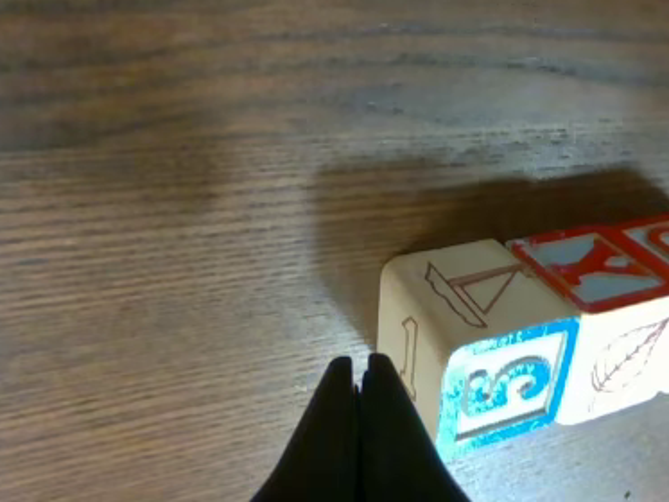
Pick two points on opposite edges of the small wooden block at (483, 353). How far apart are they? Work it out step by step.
Real span ≈ 4.1 cm
Endpoints: (449, 248), (510, 434)
Span in pixels = √((510 - 449)² + (434 - 248)²) = 196 px
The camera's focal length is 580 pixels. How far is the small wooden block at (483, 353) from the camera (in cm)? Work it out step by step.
Distance from the camera = focal length · real span / span in pixels = 580 · 4.1 / 196 = 12.1 cm
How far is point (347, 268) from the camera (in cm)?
12.7
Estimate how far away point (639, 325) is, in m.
0.123
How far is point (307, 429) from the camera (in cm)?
7.1
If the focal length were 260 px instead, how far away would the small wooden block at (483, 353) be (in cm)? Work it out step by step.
Distance from the camera = focal length · real span / span in pixels = 260 · 4.1 / 196 = 5.4 cm
